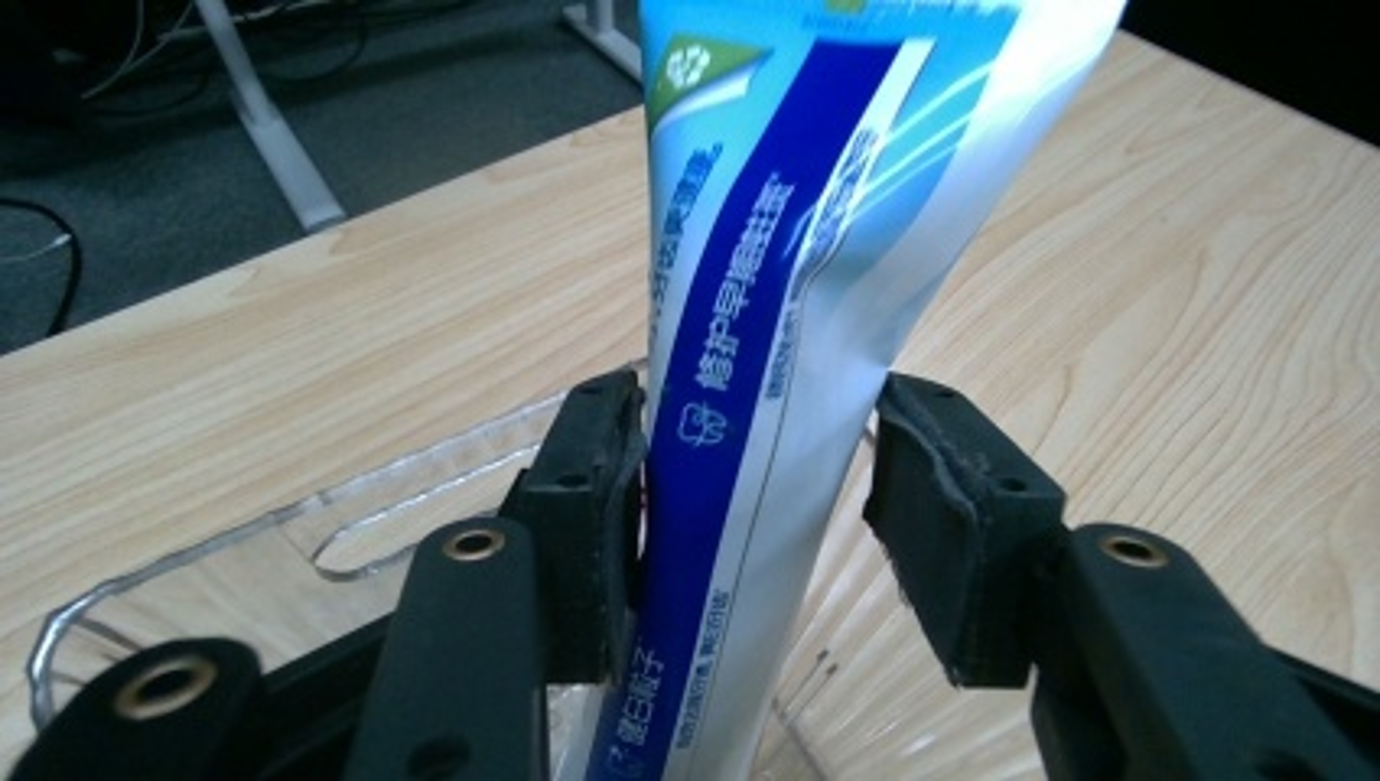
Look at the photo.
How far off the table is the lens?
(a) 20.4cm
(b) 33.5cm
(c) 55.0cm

(a) 20.4cm

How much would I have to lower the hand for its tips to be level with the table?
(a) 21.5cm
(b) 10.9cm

(b) 10.9cm

